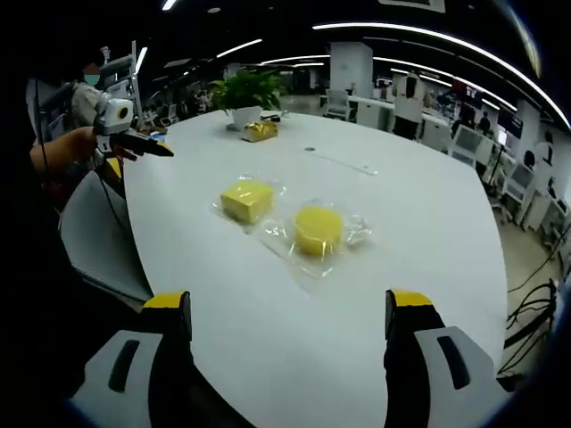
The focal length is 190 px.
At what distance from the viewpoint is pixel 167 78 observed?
3616mm

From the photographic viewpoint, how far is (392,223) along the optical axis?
0.329m

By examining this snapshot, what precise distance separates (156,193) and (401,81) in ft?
9.009

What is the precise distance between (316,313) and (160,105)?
241.38 inches

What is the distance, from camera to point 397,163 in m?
0.553

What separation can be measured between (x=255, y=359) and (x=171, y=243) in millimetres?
257

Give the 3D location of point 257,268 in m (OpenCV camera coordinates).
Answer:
(-0.044, 0.085, 0.268)

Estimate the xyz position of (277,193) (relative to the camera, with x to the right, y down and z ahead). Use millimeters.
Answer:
(-23, -38, 421)

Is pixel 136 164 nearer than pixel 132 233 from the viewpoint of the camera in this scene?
No

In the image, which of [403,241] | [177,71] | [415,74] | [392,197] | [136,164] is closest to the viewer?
[403,241]

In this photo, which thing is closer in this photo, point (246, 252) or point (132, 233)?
point (246, 252)

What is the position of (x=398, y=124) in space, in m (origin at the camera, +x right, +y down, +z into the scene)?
(1.509, -1.180, 2.048)

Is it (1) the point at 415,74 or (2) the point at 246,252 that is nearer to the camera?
(2) the point at 246,252

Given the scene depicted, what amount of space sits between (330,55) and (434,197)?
546.7cm

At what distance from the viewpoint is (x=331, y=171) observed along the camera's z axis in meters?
0.498

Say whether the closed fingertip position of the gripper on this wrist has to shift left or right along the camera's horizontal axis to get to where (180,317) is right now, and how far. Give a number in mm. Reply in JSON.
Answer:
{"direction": "left", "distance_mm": 63}

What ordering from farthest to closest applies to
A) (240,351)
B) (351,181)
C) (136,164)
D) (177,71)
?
(177,71) > (136,164) > (351,181) > (240,351)

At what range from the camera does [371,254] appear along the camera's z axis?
0.906ft

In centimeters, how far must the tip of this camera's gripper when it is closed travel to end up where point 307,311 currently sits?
11.1

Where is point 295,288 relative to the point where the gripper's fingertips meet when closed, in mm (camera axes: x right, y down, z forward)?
(0, 49, 112)

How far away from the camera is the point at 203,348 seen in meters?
0.168

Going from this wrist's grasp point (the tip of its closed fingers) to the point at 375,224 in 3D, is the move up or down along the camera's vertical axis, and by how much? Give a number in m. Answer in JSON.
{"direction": "up", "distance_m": 0.030}

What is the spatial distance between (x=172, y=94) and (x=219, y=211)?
585.4 cm

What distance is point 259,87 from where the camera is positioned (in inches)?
28.85

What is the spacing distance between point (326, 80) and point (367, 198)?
5431mm

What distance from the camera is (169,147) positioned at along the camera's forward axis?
830 mm

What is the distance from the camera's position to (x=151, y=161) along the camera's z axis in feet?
2.284
